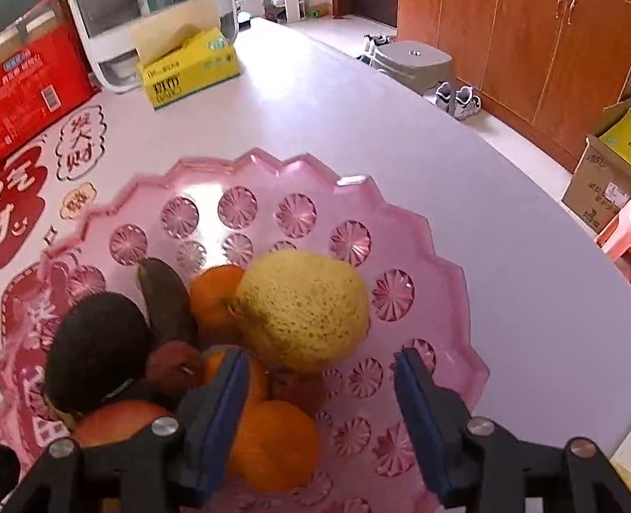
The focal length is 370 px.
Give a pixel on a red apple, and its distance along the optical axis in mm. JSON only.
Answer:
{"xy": [111, 420], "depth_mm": 133}

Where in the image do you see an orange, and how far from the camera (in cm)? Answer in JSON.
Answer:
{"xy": [276, 444], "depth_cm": 14.7}

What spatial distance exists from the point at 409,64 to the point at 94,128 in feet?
3.572

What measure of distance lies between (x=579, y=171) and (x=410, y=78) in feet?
2.464

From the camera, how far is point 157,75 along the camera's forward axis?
0.404 metres

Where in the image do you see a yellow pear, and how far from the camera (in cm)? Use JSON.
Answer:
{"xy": [302, 310], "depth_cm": 15.6}

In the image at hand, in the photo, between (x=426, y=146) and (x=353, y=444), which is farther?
(x=426, y=146)

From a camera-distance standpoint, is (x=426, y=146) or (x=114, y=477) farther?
(x=426, y=146)

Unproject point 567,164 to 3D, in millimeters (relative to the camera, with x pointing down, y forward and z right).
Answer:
(-429, 1352, 1163)

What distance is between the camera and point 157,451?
6.4 centimetres

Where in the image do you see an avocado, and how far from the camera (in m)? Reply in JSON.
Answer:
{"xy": [93, 351], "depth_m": 0.162}

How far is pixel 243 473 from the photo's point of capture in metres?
0.144

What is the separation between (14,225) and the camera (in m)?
0.329

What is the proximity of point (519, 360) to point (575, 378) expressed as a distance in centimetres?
4.9

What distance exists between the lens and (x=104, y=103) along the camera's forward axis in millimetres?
480

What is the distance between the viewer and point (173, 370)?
168 millimetres

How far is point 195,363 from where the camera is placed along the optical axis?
0.175 m

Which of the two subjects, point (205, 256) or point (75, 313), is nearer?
point (75, 313)

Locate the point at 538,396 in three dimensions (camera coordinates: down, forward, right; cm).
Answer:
(9.2, 19.4, 14.6)

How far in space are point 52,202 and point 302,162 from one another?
0.322 m

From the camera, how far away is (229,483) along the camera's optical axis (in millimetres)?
166
